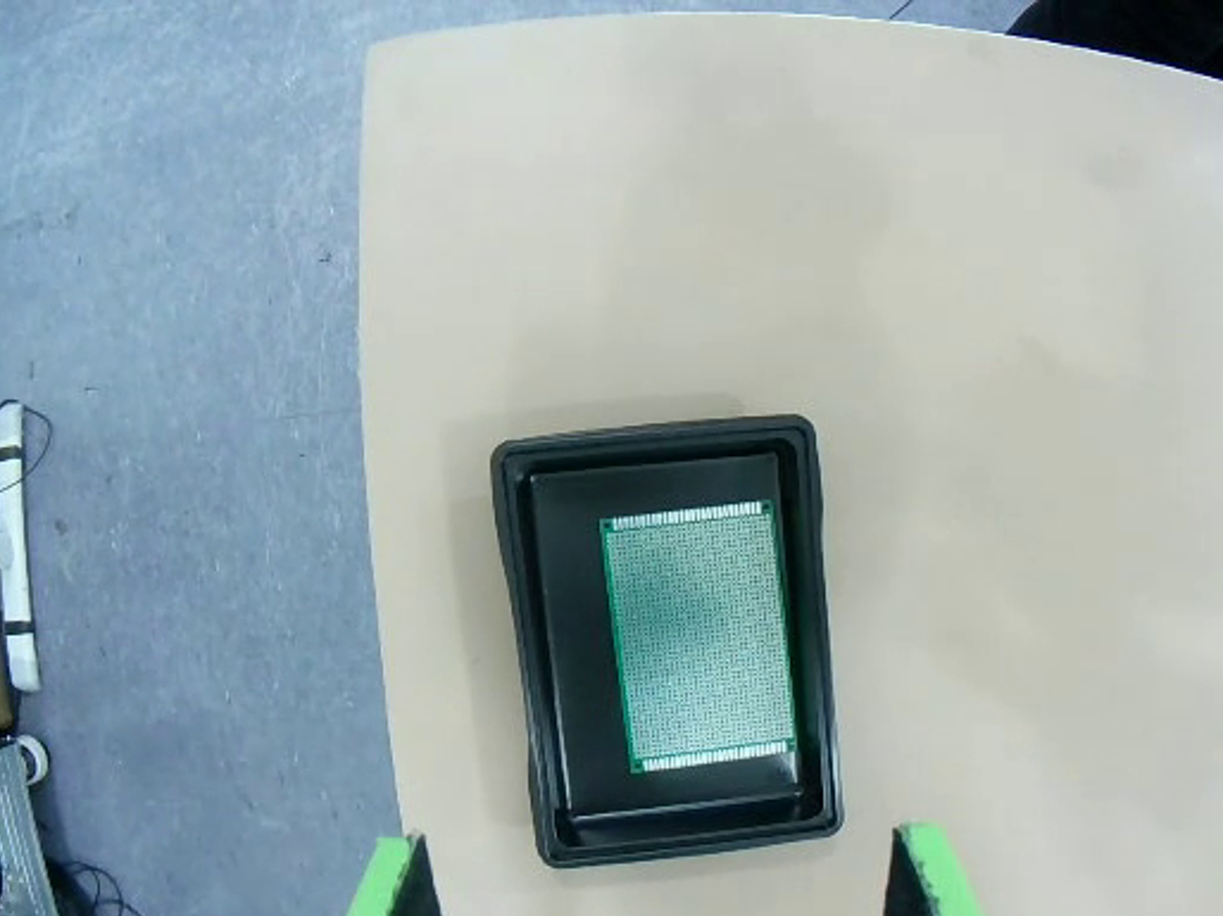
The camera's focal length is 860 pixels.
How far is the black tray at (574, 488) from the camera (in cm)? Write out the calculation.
Real size ~ 19.0 cm
Edges: (650, 426), (692, 852)
Size in the image = sqrt((692 - 650)**2 + (852 - 426)**2) = 428 px
Depth = focal length * real size / size in the image = 860 * 19.0 / 428 = 38.2 cm
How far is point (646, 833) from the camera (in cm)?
38.1
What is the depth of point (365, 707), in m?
1.271
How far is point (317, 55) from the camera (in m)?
1.163
